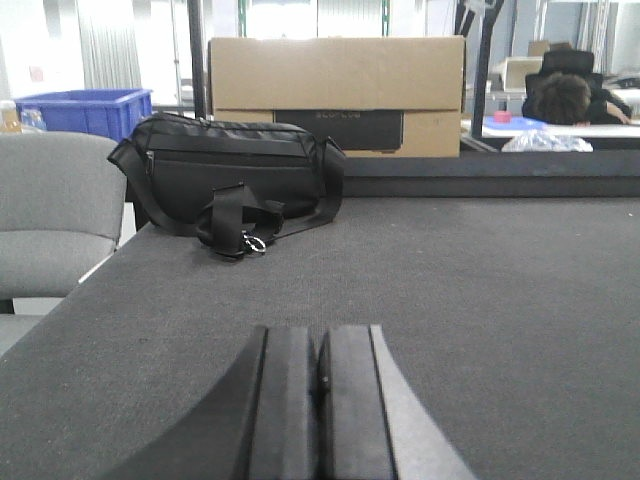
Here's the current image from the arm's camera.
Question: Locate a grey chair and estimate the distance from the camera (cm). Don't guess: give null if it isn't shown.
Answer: 55,214, 112.5cm

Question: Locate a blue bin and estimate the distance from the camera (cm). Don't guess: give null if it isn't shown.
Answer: 85,109, 134.3cm

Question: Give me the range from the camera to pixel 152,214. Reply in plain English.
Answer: Pixel 152,214 is at a depth of 74.4cm.

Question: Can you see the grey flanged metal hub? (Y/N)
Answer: N.

